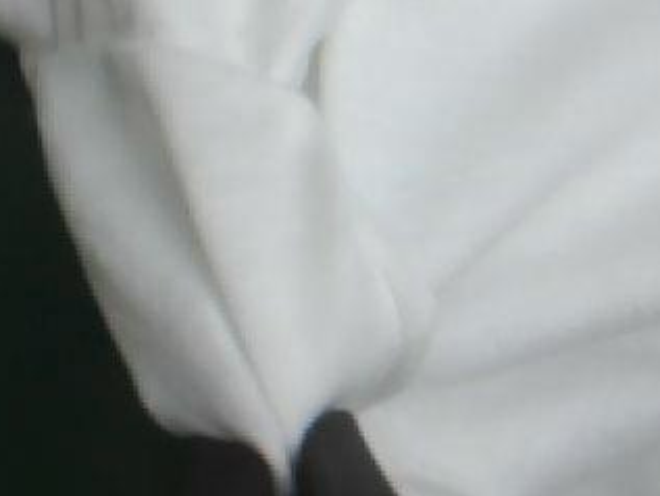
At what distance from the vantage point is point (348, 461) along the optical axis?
103mm

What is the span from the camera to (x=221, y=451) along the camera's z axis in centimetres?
10.4

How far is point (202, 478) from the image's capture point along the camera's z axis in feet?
0.324

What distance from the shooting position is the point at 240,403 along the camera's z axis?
11.5 centimetres

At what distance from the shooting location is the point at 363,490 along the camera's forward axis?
0.097 meters

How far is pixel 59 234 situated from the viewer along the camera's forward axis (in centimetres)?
25.4

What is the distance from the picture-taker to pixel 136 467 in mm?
263

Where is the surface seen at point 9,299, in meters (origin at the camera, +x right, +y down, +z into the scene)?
(-0.080, 0.013, 0.254)

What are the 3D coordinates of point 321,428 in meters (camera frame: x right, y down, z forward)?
(-0.001, 0.019, 0.110)

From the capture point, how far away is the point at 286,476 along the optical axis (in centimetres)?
10.6

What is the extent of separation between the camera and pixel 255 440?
107 mm

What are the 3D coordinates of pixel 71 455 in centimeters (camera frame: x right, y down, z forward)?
(-6.5, 5.3, 26.1)
